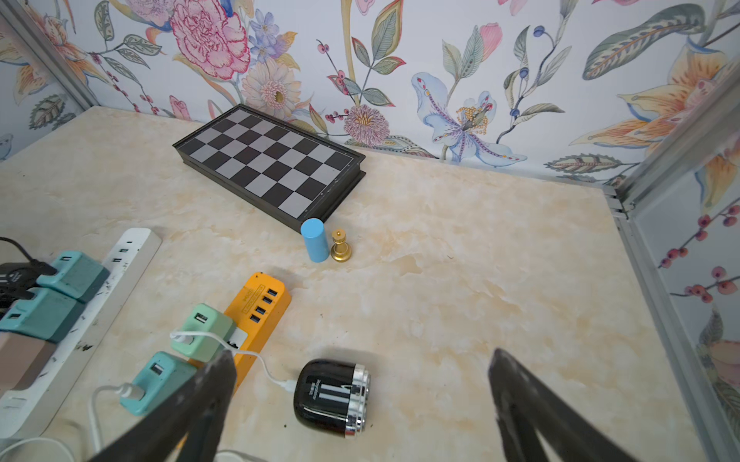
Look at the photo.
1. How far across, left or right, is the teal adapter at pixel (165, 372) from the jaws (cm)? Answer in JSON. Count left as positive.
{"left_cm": 16.4}
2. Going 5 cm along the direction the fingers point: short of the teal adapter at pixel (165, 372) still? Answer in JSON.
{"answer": true}
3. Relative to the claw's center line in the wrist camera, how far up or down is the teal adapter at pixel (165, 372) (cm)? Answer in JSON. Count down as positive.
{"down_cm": 11.4}
